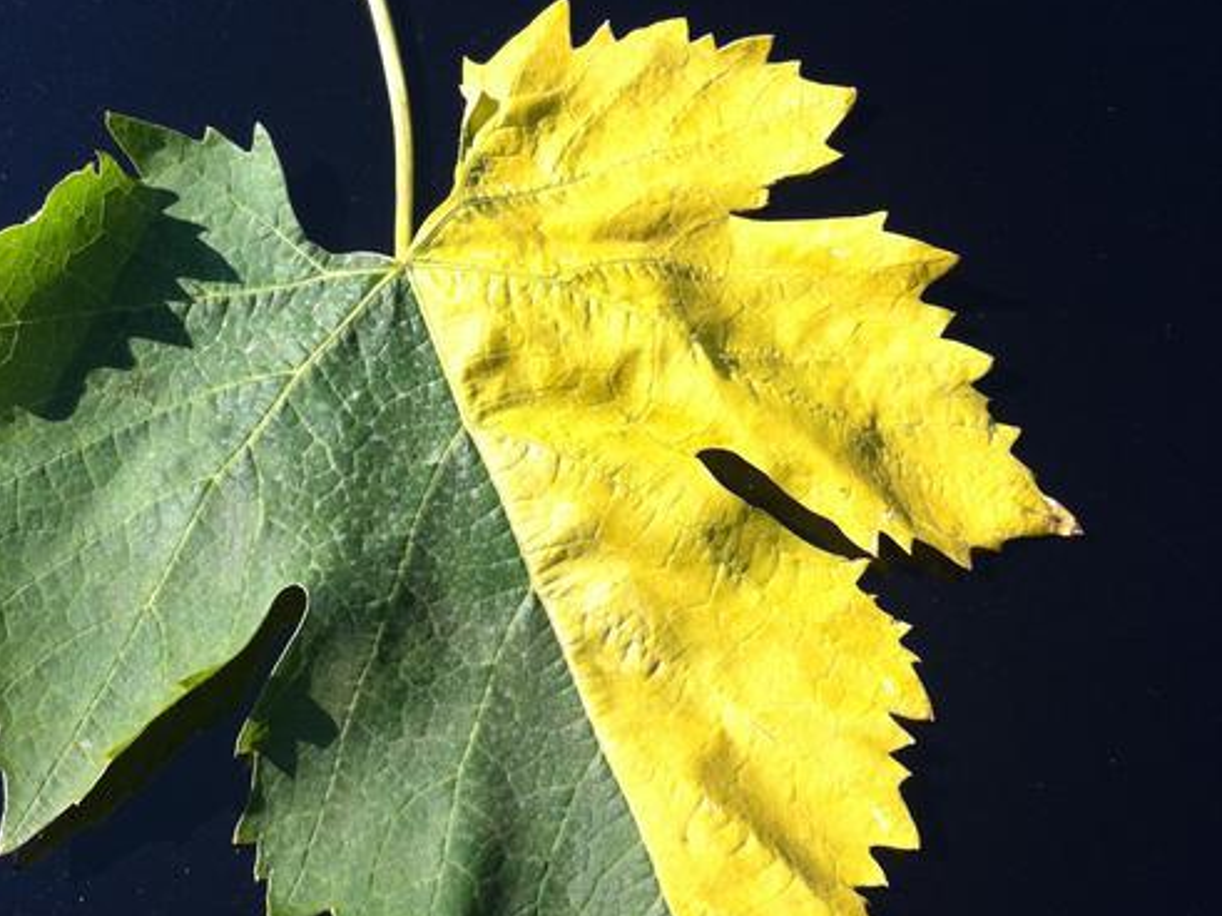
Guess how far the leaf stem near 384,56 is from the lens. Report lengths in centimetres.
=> Depth: 32.8 cm.
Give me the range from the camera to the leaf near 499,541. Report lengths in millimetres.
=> Maybe 308 mm.
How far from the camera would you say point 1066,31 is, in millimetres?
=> The camera is 345 mm from point 1066,31.
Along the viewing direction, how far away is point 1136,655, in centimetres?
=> Around 32.9 cm.
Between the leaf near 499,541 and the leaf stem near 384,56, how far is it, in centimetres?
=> ~5.8 cm
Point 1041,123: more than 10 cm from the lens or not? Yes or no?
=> Yes.
